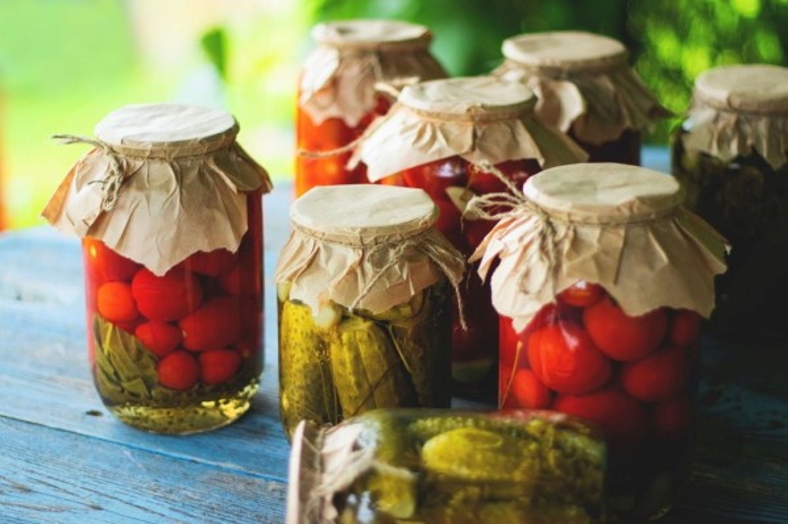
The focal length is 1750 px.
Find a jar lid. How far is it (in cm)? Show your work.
Location: (602, 192)
Opposite edges: (523, 190), (679, 195)
Size in pixels = sqrt((679 - 523)^2 + (195 - 190)^2) = 156 px
True size: about 8.0 cm
Distance = focal length * true size / size in pixels = 1750 * 8.0 / 156 = 89.7 cm
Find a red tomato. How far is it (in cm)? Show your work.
Location: (609, 415)
Opposite edges: (559, 396), (646, 429)
Size in pixels = sqrt((646 - 559)^2 + (429 - 396)^2) = 93 px
True size: about 4.8 cm
Distance = focal length * true size / size in pixels = 1750 * 4.8 / 93 = 90.3 cm
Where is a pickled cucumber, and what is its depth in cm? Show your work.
Location: (303, 370)
Opposite edges: (293, 302), (311, 419)
Size in pixels = sqrt((311 - 293)^2 + (419 - 302)^2) = 118 px
True size: about 6.6 cm
Distance = focal length * true size / size in pixels = 1750 * 6.6 / 118 = 97.9 cm
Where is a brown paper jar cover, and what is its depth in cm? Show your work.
Location: (602, 242)
Opposite edges: (484, 242), (726, 245)
Size in pixels = sqrt((726 - 484)^2 + (245 - 242)^2) = 242 px
True size: about 12.3 cm
Distance = focal length * true size / size in pixels = 1750 * 12.3 / 242 = 88.9 cm
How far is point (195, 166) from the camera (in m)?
0.99
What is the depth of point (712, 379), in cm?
109.3
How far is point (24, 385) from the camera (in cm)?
110.0
